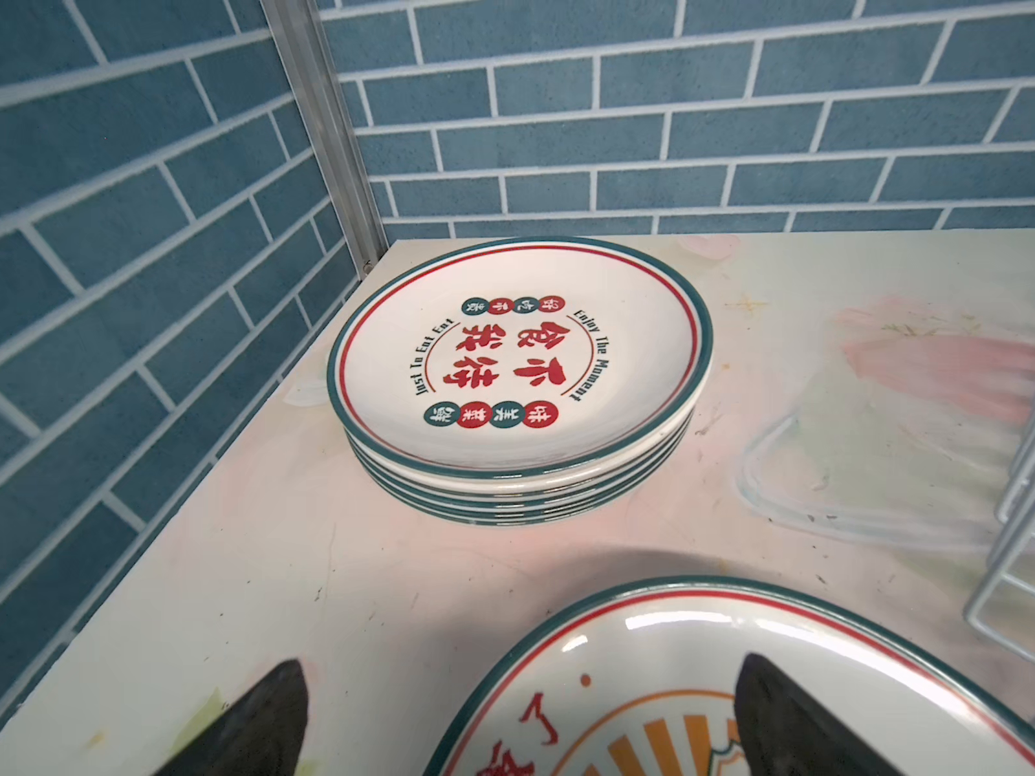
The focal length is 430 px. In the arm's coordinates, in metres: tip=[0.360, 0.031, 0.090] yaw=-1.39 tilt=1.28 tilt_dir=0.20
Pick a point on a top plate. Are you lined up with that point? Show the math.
Top plate: pixel (528, 351)
Going straight down, the gripper lands at: (526, 739)
Offset right in the image ≈ 0.004 m
Offset up in the image ≈ 0.194 m
Image right, in the arm's axes = (cos(yaw), sin(yaw)) = (cos(-1.39), sin(-1.39)) = (0.180, -0.984)
Image up, in the arm's axes = (-sin(yaw), cos(yaw)) = (0.984, 0.180)
Move = offset right × image right + offset up × image up = 0.004 × (0.180, -0.984) + 0.194 × (0.984, 0.180) = (0.192, 0.031) m
Target = tip + move = (0.360, 0.031) + (0.192, 0.031) = (0.552, 0.062) m
Distance to move = √(0.192² + 0.031²) = 0.194 m
Lined up (within 0.02 m)? 0.194 ≥ 0.02, so no
